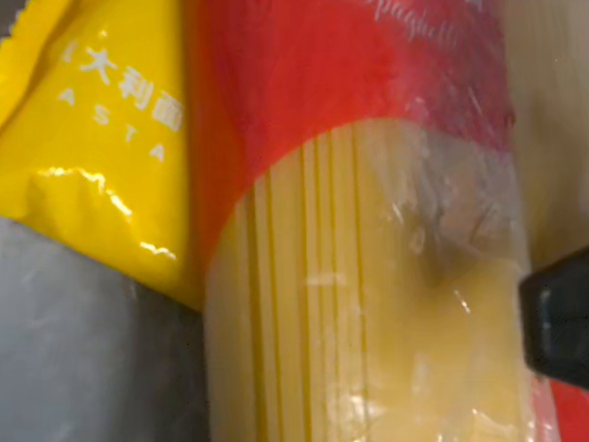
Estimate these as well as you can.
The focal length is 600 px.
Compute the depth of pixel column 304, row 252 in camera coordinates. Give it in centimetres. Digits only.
9.8
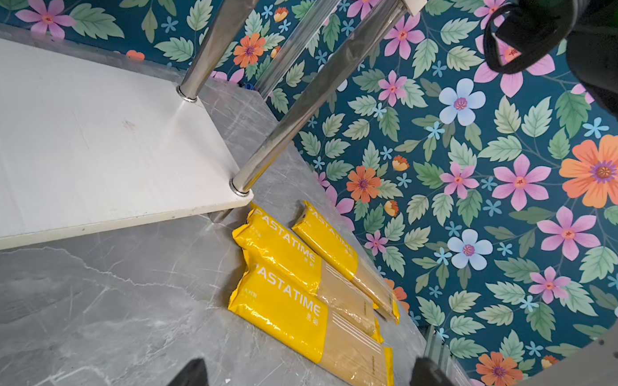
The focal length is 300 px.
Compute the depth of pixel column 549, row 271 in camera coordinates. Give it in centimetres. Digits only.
58.1
